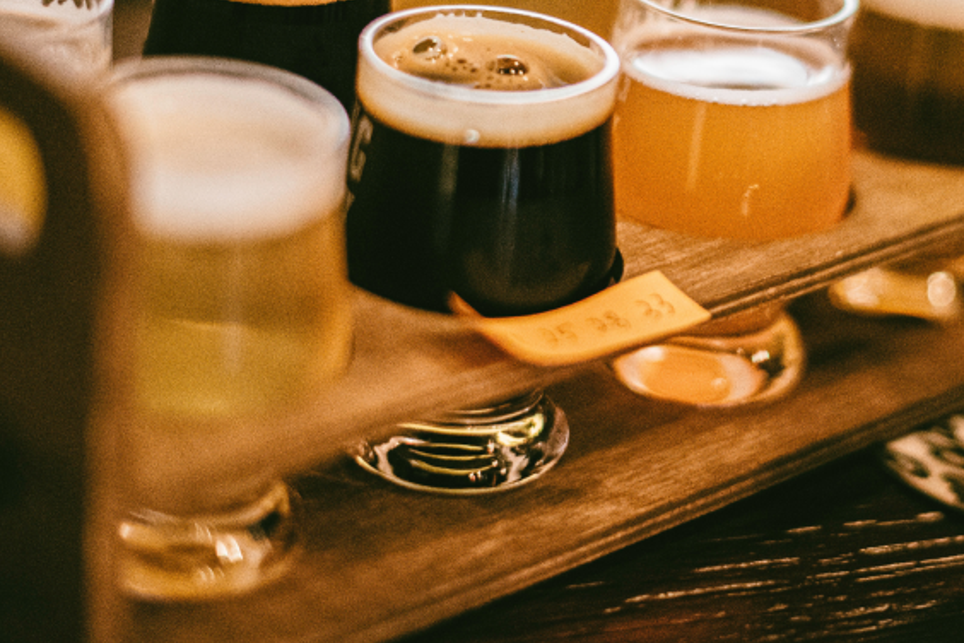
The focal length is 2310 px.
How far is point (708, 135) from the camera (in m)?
0.51
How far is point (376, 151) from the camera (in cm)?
46.8
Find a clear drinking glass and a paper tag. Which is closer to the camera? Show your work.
Clear drinking glass: pixel (228, 291), depth ~ 41.5 cm
Paper tag: pixel (595, 322), depth ~ 46.3 cm
Comparison: 41.5 < 46.3
Answer: clear drinking glass
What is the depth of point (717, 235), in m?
0.52
